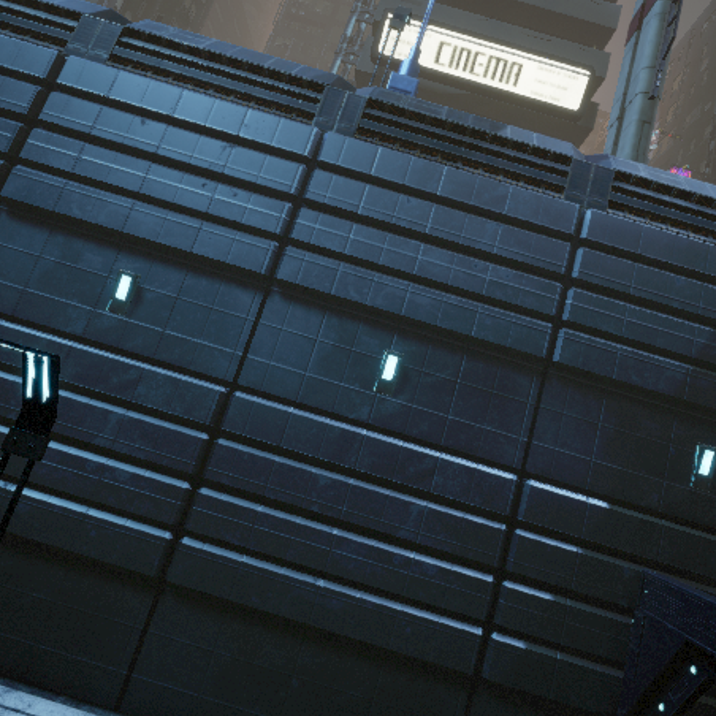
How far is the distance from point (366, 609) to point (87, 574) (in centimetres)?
516

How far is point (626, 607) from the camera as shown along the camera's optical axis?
943 centimetres

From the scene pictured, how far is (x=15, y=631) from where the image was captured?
31.7 feet

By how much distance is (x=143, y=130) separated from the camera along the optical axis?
11.0m

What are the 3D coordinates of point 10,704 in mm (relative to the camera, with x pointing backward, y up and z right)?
(-8996, -5686, -5705)

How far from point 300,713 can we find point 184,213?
9902mm

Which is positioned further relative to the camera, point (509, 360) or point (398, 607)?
point (509, 360)

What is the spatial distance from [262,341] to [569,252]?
266 inches

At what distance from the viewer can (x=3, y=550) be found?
989 centimetres

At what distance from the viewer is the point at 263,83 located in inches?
461

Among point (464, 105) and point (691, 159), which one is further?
point (691, 159)

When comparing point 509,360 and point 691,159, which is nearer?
point 509,360

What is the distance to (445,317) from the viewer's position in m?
10.3

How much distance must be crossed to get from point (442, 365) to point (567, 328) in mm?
2794

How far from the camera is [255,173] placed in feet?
35.5

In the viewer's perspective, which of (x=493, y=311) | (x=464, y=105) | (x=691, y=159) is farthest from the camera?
(x=691, y=159)

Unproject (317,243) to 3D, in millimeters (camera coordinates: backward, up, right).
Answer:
(-10573, 2427, -818)

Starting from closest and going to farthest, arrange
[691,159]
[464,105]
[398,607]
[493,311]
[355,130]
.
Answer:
1. [398,607]
2. [493,311]
3. [355,130]
4. [464,105]
5. [691,159]

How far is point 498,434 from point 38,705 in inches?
366

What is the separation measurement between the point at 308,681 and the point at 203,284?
307 inches

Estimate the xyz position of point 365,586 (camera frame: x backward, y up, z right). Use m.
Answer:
(-9.58, -4.20, 0.16)

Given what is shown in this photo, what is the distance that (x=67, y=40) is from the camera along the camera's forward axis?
1187cm

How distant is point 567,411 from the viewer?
33.5 ft
